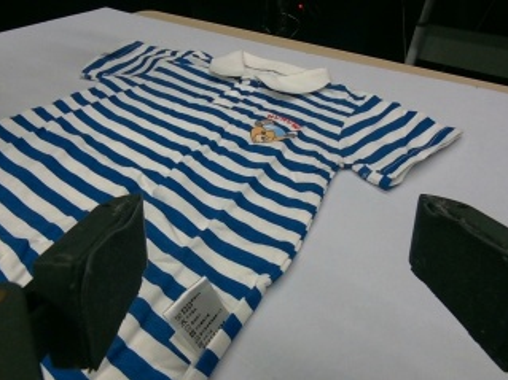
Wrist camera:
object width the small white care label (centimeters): 2.5
